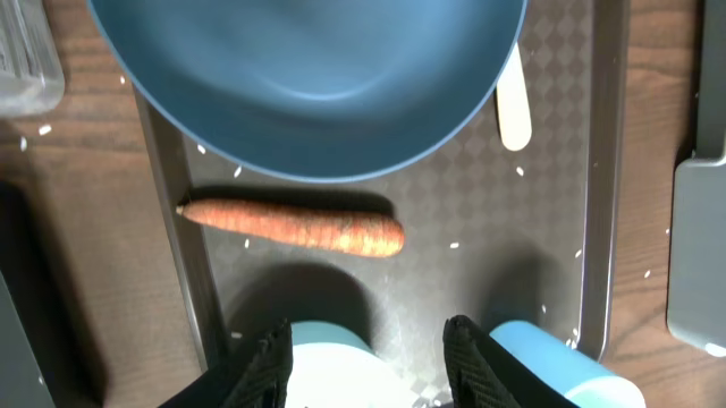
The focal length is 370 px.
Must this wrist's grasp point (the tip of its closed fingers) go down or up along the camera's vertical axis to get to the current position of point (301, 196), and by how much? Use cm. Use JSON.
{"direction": "up", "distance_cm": 3.9}

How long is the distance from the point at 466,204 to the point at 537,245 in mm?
70

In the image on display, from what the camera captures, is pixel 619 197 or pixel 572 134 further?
pixel 619 197

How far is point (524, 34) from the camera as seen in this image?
0.24 m

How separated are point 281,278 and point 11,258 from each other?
0.13 meters

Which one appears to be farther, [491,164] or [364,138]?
[491,164]

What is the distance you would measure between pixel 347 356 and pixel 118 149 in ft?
0.57

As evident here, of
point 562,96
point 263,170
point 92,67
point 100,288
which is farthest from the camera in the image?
point 562,96

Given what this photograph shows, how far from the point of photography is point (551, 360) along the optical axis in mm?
232

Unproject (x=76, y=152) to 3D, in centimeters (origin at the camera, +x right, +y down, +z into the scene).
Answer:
(-15.7, -2.8, 19.8)

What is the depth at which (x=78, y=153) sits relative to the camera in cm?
19.8

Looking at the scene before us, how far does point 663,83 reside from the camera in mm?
274

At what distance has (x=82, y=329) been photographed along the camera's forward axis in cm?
21.8

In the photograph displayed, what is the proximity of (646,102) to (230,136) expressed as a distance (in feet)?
0.97

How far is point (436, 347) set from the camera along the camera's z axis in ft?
0.90

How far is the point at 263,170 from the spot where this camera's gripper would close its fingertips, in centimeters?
10.2

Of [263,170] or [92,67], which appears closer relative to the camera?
[263,170]

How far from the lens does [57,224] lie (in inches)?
8.00

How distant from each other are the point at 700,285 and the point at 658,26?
20.6cm

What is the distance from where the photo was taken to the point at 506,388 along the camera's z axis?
0.06 m

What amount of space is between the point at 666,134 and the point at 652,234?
82 millimetres

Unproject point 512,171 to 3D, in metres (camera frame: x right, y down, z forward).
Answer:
(0.102, -0.023, 0.257)

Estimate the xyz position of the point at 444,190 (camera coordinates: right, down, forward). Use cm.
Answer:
(5.3, -0.9, 24.8)

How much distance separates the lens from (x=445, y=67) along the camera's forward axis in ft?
0.69

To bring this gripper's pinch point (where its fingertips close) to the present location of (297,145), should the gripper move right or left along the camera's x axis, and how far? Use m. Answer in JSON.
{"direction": "left", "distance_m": 0.035}

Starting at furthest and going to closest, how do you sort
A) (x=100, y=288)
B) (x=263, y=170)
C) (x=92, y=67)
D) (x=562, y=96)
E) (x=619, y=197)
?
(x=619, y=197)
(x=562, y=96)
(x=100, y=288)
(x=92, y=67)
(x=263, y=170)

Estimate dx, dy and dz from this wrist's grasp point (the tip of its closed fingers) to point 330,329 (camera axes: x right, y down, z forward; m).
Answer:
(-0.021, 0.045, 0.136)
